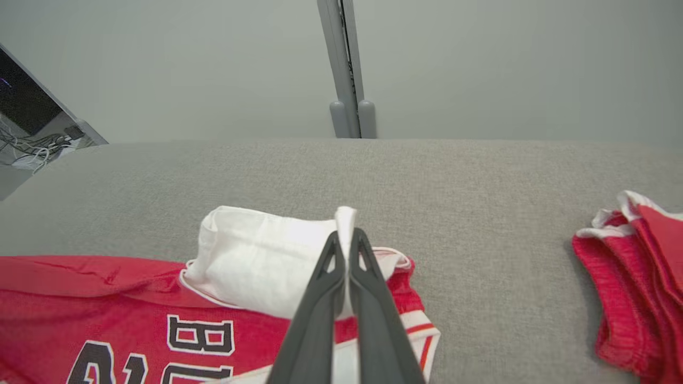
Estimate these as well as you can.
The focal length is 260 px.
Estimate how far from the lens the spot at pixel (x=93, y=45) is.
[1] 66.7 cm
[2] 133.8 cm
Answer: 1
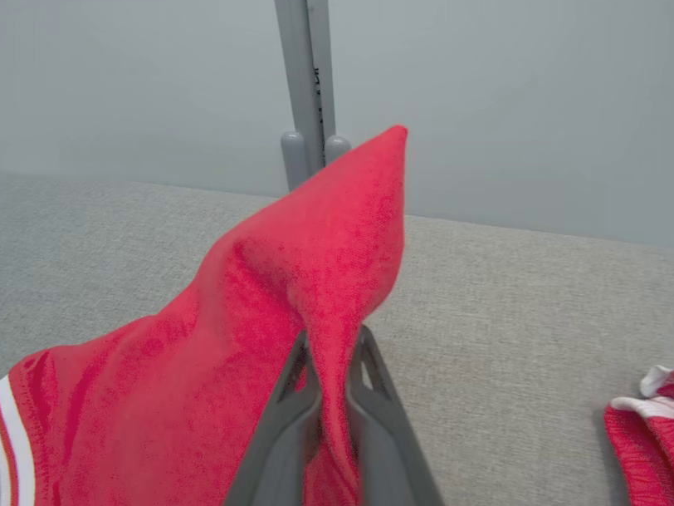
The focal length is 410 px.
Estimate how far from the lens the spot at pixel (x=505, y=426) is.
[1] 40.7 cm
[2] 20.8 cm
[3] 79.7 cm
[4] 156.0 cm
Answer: 2
